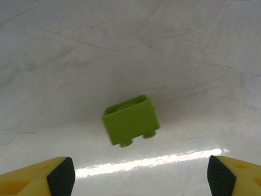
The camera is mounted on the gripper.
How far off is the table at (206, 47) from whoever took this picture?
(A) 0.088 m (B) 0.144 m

(B) 0.144 m

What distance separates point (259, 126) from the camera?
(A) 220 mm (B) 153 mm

(B) 153 mm

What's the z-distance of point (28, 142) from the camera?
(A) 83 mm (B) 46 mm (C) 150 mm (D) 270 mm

(C) 150 mm

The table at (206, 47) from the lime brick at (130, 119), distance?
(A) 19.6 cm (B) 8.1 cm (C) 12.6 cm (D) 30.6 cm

(B) 8.1 cm

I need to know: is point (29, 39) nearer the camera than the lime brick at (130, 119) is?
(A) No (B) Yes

(A) No

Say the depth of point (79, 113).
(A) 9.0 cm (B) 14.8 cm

(B) 14.8 cm

